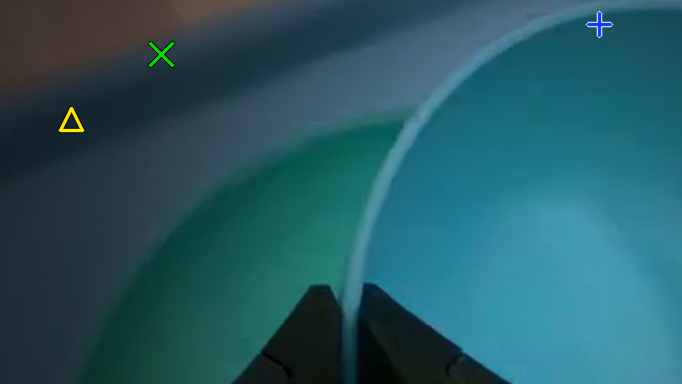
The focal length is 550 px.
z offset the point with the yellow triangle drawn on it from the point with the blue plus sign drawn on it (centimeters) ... 6.3
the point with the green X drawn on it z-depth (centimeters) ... 18.2
